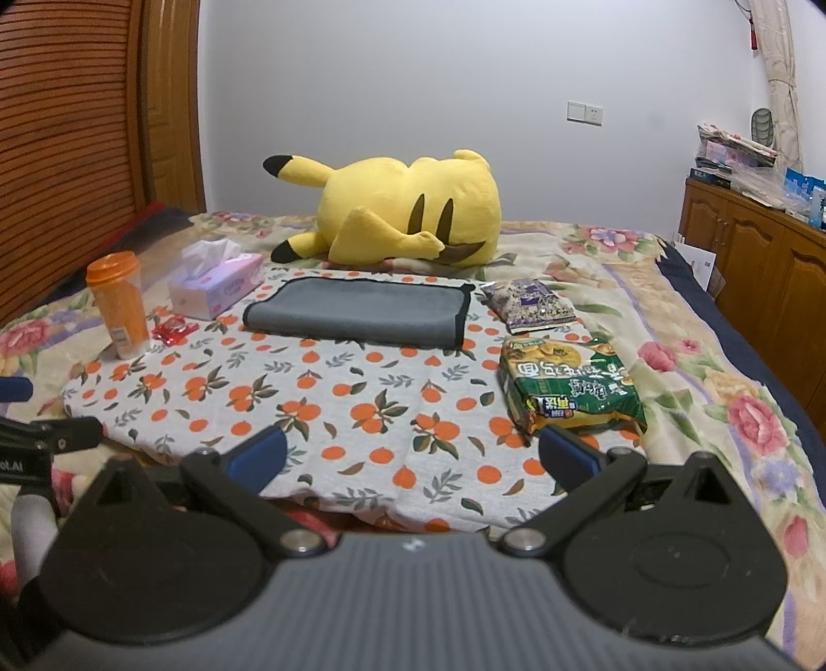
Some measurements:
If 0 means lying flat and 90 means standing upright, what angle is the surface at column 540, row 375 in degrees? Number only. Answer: 5
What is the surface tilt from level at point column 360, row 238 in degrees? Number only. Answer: 70
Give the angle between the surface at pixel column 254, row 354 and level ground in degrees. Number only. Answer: 0
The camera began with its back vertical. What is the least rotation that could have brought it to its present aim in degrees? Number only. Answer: 29
